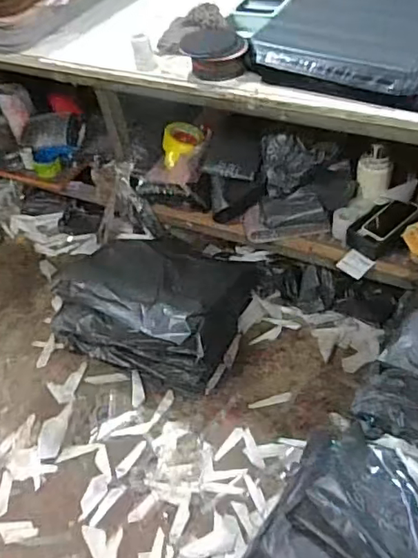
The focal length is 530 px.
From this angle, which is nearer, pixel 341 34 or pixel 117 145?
pixel 341 34

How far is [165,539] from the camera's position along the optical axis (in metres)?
1.29

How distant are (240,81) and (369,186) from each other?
0.44m

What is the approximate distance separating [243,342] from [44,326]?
0.65 metres

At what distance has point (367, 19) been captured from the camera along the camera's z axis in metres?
1.21

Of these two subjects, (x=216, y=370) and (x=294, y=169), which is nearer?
(x=294, y=169)

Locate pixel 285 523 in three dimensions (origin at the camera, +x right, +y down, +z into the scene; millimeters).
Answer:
(167, 514, 1092)

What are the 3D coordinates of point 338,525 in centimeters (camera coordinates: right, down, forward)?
(26.3, 49.3, 102.9)

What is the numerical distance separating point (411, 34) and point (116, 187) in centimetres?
87.8

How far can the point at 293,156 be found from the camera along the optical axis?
1.35 meters

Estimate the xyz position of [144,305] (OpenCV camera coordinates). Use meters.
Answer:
(-0.167, 0.077, 1.487)

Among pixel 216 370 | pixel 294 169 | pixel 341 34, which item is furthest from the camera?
pixel 216 370

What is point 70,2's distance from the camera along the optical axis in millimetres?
1516

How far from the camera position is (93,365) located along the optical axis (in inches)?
64.77

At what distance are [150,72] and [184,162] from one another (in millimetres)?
238

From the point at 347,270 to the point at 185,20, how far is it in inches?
30.48

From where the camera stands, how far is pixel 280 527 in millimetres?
1097

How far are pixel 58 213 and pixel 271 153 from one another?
1.03 meters

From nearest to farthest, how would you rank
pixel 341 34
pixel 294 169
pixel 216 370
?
pixel 341 34 → pixel 294 169 → pixel 216 370

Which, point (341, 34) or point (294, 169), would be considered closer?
point (341, 34)

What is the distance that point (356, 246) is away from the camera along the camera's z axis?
4.539ft

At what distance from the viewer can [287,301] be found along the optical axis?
166.4 cm

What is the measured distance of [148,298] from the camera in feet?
4.99
